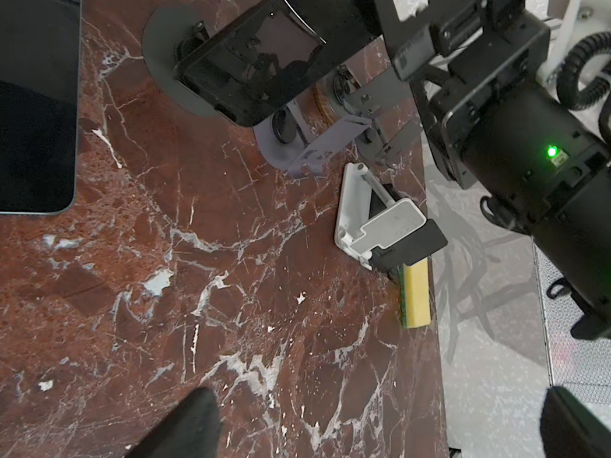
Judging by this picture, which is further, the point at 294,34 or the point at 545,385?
the point at 545,385

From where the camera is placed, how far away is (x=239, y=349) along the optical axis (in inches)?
14.10

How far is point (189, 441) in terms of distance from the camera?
90mm

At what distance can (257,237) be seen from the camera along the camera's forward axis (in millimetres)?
384

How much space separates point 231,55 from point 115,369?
0.202m

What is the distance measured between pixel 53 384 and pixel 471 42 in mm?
279

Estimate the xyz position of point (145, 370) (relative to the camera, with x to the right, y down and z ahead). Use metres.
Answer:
(-0.101, 0.085, 0.296)

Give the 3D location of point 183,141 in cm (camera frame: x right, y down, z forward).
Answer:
(-9.2, -6.6, 32.9)

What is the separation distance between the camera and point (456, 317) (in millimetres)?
762

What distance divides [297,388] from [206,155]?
226 millimetres

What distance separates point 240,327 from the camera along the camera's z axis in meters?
0.361

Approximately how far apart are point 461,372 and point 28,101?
0.757m

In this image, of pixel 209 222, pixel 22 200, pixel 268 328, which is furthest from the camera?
pixel 268 328

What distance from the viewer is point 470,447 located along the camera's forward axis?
2.426 feet

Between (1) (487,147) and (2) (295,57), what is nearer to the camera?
(1) (487,147)

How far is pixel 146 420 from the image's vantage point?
0.964 feet

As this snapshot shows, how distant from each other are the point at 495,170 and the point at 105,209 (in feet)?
0.792

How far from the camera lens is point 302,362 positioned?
1.371 ft

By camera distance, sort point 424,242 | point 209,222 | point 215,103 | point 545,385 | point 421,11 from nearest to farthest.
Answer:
point 421,11
point 215,103
point 209,222
point 424,242
point 545,385

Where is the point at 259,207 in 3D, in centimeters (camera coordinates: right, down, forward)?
(-4.0, -2.1, 38.8)

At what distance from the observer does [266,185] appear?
39.7 cm

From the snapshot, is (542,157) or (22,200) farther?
(22,200)

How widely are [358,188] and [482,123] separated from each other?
1.116 feet
